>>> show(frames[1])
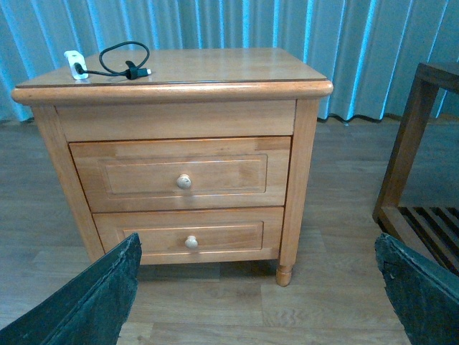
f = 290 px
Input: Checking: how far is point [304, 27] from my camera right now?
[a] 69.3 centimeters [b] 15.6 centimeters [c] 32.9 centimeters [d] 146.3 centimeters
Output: d
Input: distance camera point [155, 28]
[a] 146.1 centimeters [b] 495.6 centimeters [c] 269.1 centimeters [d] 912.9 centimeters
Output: a
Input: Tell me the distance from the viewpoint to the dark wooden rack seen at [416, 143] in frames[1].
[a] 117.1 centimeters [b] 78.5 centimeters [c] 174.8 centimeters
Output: b
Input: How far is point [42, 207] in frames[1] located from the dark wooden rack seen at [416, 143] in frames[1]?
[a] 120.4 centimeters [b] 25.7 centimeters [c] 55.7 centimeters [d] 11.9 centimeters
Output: a
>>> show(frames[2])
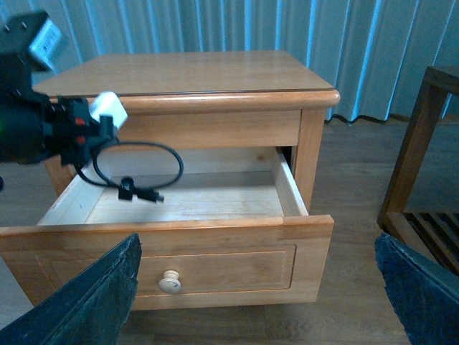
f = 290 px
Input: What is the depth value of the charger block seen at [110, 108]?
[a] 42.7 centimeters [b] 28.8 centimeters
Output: b
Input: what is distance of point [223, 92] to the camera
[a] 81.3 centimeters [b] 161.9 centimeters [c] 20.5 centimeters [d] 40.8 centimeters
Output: d
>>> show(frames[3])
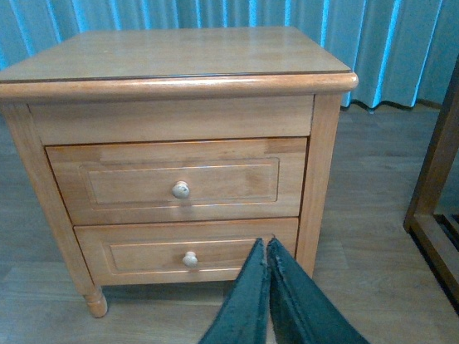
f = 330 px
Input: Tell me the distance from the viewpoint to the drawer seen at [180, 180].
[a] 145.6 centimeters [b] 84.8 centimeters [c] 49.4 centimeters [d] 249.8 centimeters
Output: c
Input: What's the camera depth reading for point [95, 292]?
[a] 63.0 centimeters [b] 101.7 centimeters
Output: a
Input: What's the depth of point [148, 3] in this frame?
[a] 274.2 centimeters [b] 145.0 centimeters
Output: b
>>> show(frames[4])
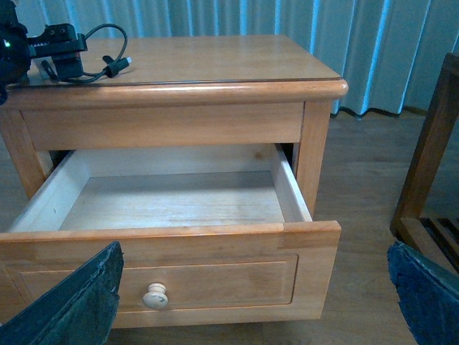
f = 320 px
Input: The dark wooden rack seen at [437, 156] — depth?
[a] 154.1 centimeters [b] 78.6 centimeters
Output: b
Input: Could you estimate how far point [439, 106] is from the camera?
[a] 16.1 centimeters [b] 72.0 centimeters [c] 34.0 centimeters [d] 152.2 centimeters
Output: b
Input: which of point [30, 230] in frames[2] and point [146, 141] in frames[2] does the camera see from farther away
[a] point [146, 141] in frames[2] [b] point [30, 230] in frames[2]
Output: a
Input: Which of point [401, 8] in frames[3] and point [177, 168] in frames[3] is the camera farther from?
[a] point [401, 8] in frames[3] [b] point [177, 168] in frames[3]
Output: a
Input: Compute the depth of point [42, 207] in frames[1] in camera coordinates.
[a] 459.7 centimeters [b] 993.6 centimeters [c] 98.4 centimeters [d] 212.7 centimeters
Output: c
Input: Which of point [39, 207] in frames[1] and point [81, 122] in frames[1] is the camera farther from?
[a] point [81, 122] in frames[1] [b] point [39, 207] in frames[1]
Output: b
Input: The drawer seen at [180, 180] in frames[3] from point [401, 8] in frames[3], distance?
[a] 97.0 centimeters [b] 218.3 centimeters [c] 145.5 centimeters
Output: c
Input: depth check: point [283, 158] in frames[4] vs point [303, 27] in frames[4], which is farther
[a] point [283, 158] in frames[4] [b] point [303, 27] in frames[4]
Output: b
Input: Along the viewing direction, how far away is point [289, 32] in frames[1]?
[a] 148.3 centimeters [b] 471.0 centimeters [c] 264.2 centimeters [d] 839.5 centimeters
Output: a
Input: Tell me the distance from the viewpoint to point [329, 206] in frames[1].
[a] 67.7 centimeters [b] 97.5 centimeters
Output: b
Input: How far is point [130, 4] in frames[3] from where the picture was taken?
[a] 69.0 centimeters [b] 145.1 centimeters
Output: b
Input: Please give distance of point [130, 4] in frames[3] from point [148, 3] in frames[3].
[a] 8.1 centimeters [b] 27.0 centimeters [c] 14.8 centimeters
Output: a
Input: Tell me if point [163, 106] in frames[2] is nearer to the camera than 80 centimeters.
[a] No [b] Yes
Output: b
